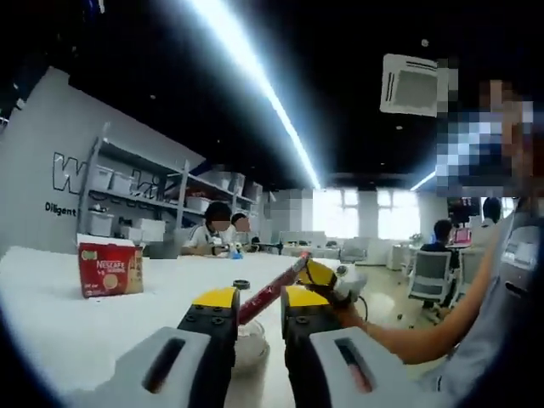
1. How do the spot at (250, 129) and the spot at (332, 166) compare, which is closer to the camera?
spot at (250, 129)
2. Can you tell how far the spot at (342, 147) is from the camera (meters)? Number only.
3.22
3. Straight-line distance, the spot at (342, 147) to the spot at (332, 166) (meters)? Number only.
0.94
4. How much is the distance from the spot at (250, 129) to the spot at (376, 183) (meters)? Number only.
4.07
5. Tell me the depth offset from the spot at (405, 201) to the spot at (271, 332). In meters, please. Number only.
-3.92
